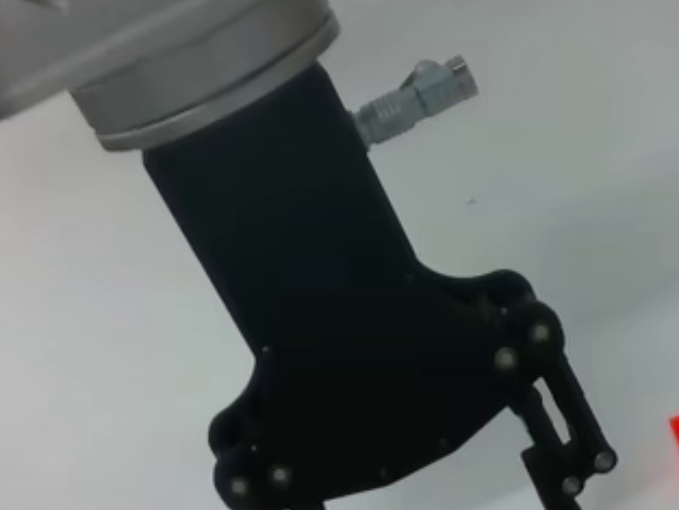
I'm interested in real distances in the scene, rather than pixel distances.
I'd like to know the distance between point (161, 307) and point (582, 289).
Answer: 0.179 m
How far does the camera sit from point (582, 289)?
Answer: 0.444 m
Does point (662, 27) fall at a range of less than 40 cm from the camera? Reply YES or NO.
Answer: NO
